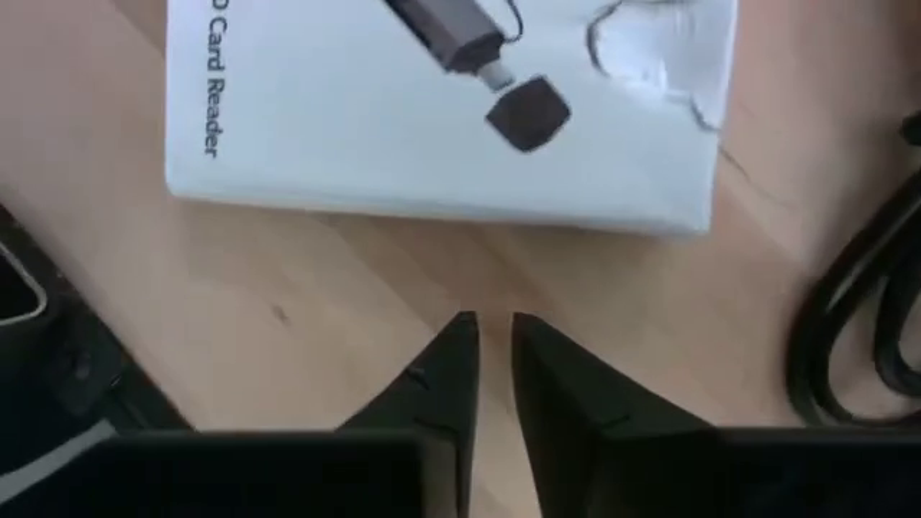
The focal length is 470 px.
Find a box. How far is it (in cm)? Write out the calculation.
Pixel: (430, 117)
Endpoints: (166, 117), (724, 117)
Size in pixels = 724 - 166 = 558 px
True size ≈ 10.0 cm
Depth = focal length × true size / size in pixels = 470 × 10.0 / 558 = 8.4 cm
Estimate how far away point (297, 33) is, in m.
0.08
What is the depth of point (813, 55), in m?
0.09
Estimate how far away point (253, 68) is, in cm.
8.6
